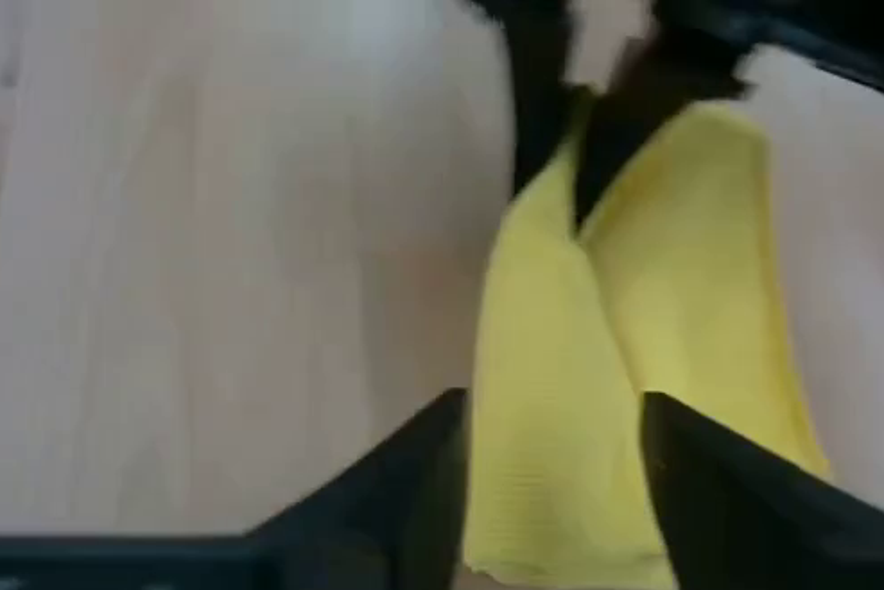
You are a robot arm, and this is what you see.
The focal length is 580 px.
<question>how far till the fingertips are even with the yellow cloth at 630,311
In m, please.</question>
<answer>Estimated 0.085 metres.</answer>
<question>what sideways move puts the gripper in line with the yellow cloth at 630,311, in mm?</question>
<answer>About 32 millimetres right.</answer>
